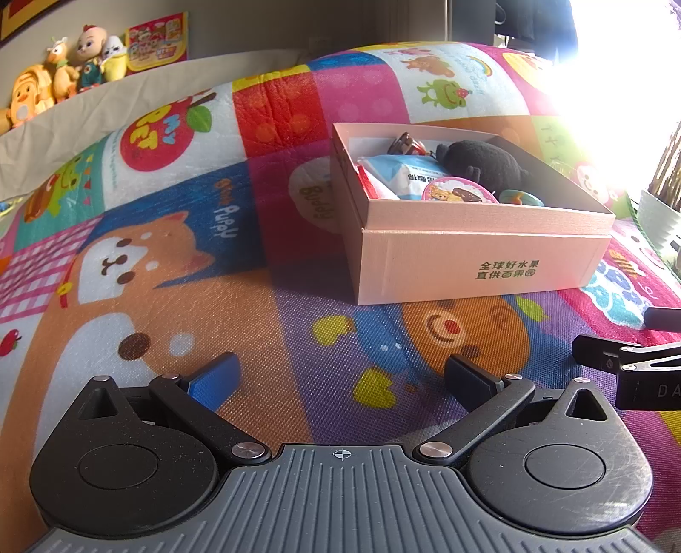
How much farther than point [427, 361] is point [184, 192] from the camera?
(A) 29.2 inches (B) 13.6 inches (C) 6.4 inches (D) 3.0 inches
C
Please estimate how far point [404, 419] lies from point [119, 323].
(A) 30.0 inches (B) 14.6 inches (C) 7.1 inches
C
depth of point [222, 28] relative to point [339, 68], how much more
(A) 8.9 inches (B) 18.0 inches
B
